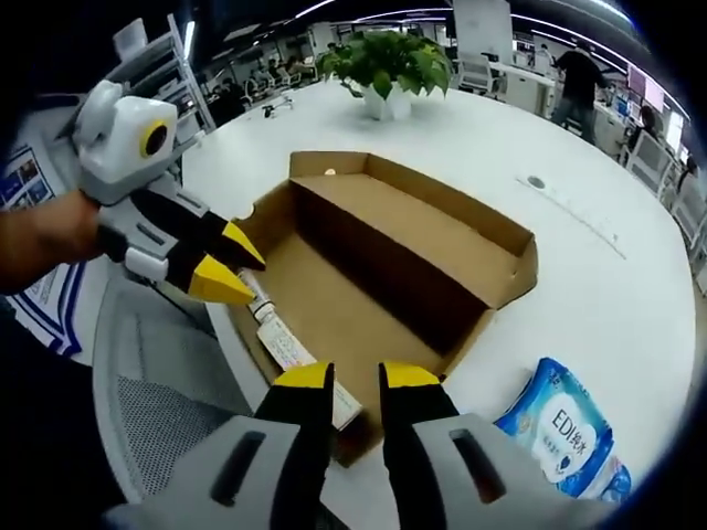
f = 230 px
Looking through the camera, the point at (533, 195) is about 32.4 centimeters away.
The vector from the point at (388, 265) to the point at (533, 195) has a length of 33.3 centimeters.
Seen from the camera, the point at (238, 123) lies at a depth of 107.1 centimeters.
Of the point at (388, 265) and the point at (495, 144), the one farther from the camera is the point at (495, 144).
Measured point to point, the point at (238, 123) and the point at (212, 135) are 19.5 centimeters apart.
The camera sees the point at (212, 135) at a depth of 108.8 centimeters.
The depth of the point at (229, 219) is 44.1 centimeters.
